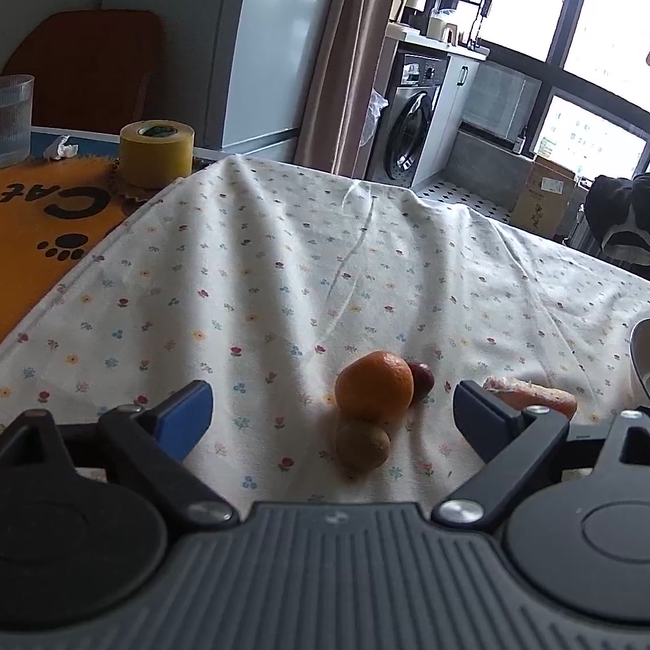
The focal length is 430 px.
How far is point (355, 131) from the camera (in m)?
1.294
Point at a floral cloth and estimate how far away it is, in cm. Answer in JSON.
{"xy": [254, 277], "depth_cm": 31.5}
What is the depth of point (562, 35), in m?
2.111
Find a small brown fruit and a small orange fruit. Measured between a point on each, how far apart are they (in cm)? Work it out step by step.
Small brown fruit: pixel (363, 444), depth ≈ 20.1 cm
Small orange fruit: pixel (373, 389), depth ≈ 21.5 cm
Difference in the image plane ≈ 2.6 cm
Depth difference = 21.5 − 20.1 = 1.4 cm
Total distance = √(difference in the image plane² + depth difference²) = √(2.6² + 1.4²) = 3.0 cm
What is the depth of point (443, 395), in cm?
26.2
